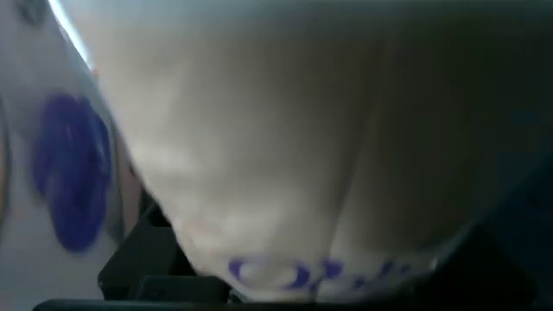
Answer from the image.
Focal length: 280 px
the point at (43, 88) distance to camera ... 21.4 cm
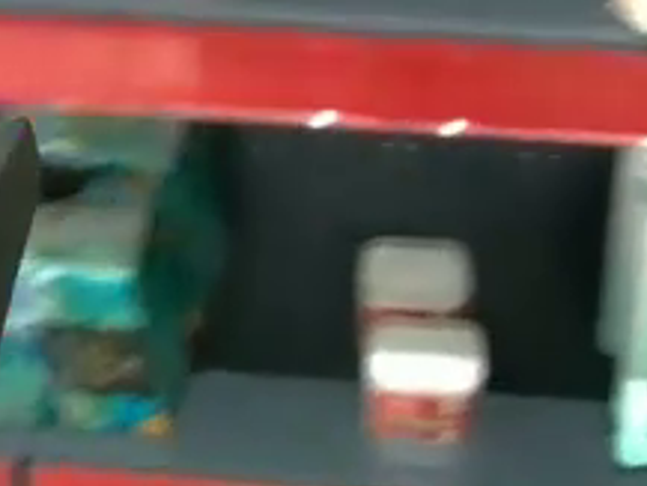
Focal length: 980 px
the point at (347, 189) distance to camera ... 78.1 cm
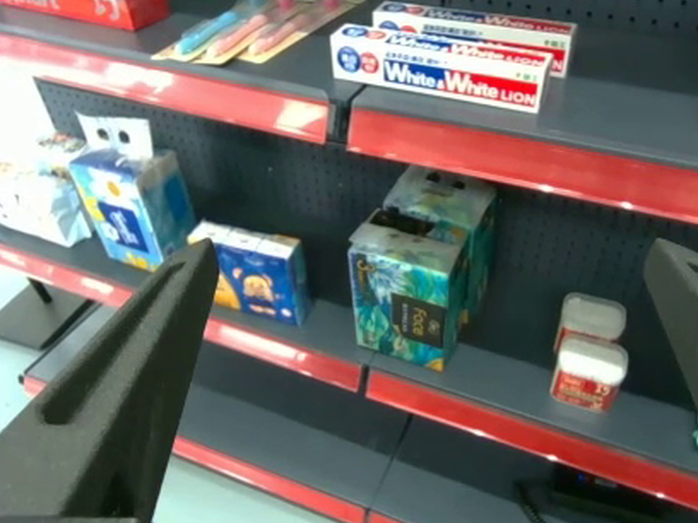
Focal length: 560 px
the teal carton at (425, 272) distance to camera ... 65.2 cm
